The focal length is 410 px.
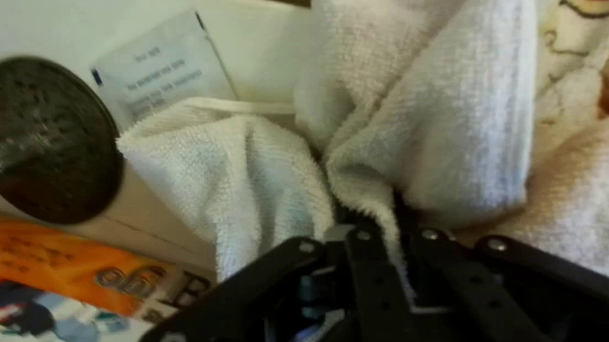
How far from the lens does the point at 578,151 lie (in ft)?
0.429

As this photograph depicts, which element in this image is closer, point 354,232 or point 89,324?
point 354,232

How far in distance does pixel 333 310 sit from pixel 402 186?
50 millimetres

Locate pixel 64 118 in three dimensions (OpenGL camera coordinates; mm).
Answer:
(-121, 26, -203)

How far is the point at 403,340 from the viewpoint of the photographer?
2.99 inches

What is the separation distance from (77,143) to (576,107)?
0.720ft

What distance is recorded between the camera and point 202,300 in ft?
0.318

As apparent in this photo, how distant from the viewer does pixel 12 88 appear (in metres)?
0.204

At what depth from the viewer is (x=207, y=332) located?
0.087m

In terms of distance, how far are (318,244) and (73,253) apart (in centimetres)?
14.9

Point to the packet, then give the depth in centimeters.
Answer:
[162, 68], 18.3 centimeters

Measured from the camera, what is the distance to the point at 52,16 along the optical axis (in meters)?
0.187

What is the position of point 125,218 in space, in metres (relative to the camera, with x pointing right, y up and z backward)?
(-0.097, -0.026, -0.219)

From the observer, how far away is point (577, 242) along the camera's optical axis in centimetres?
12.6

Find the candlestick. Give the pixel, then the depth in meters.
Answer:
(45, 138), 0.206 meters

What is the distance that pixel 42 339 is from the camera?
6.12 inches

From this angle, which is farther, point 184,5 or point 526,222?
point 184,5

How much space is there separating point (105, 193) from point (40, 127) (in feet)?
0.149
